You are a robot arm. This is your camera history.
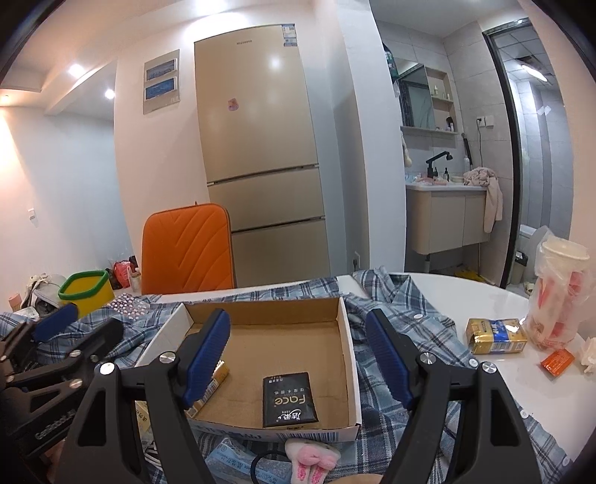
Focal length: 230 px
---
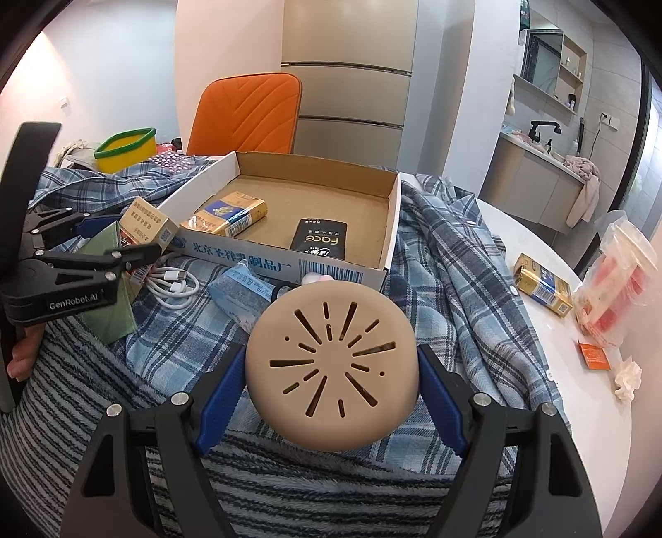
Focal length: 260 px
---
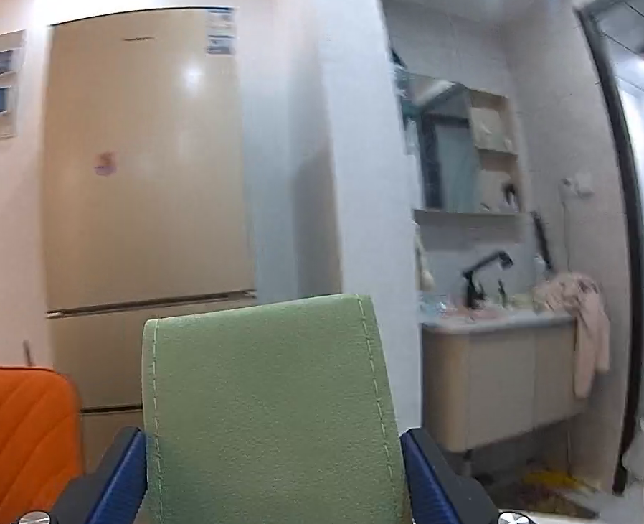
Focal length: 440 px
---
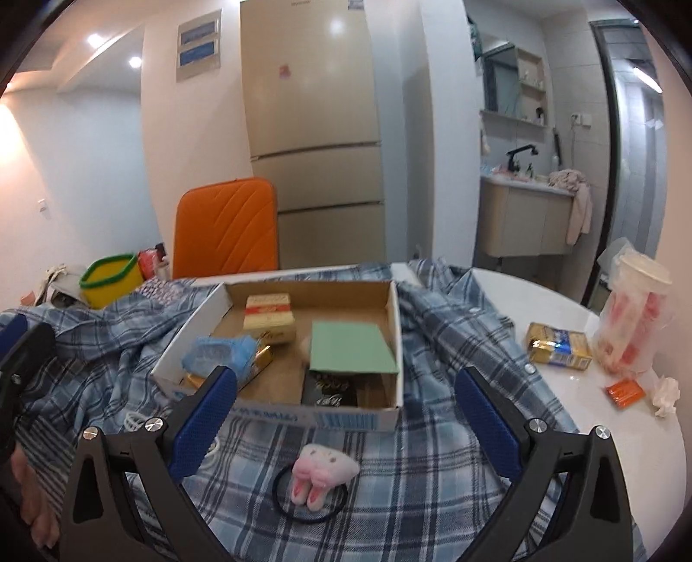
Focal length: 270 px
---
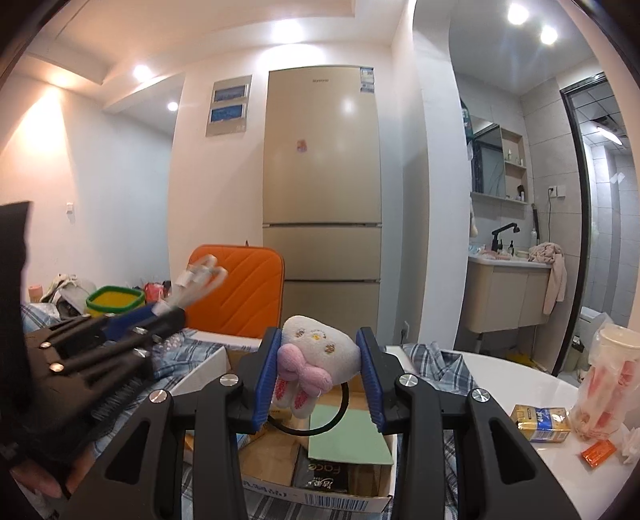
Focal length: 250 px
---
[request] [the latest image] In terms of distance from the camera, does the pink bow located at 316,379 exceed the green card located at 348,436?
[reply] No.
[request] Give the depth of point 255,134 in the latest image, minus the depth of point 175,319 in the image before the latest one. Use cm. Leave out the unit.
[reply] 110.4
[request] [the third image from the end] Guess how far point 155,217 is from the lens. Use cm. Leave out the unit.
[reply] 99.7
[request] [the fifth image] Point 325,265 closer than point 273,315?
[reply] No.
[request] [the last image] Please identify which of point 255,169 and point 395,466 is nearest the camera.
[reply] point 395,466
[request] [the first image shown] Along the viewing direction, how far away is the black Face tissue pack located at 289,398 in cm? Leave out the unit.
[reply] 18.0
